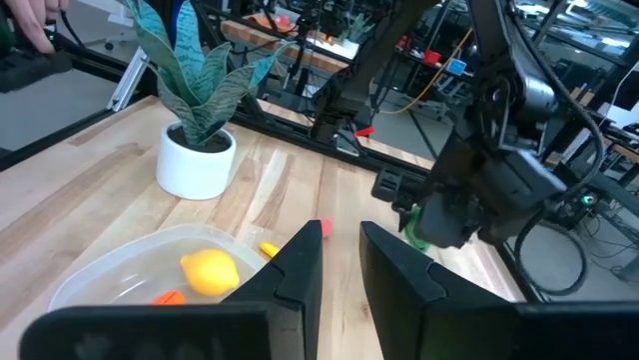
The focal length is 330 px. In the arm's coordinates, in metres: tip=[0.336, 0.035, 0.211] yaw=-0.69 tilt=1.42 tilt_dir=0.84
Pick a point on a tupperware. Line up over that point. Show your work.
Tupperware: pixel (150, 270)
Spot straight below the gripper: below the image
Offset right in the image ≈ -0.111 m
Offset up in the image ≈ 0.138 m
Image right, in the arm's axes = (cos(yaw), sin(yaw)) = (cos(-0.69), sin(-0.69)) = (0.771, -0.637)
Image up, in the arm's axes = (-sin(yaw), cos(yaw)) = (0.637, 0.771)
Move = offset right × image right + offset up × image up = -0.111 × (0.771, -0.637) + 0.138 × (0.637, 0.771) = (0.002, 0.177) m
New position = tip + move = (0.336, 0.035) + (0.002, 0.177) = (0.338, 0.212) m
Length of the move = √(0.002² + 0.177²) = 0.177 m
Lined up to begin with (within 0.02 m)? 0.177 ≥ 0.02, so no
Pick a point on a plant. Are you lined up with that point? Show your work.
Plant: pixel (195, 130)
Spot straight below the gripper: below the image
Offset right in the image ≈ -0.133 m
Offset up in the image ≈ 0.299 m
Image right, in the arm's axes = (cos(yaw), sin(yaw)) = (cos(-0.69), sin(-0.69)) = (0.771, -0.637)
Image up, in the arm's axes = (-sin(yaw), cos(yaw)) = (0.637, 0.771)
Move = offset right × image right + offset up × image up = -0.133 × (0.771, -0.637) + 0.299 × (0.637, 0.771) = (0.088, 0.315) m
New position = tip + move = (0.336, 0.035) + (0.088, 0.315) = (0.424, 0.350) m
Length of the move = √(0.088² + 0.315²) = 0.327 m
Lined up (within 0.02 m)? 0.327 ≥ 0.02, so no
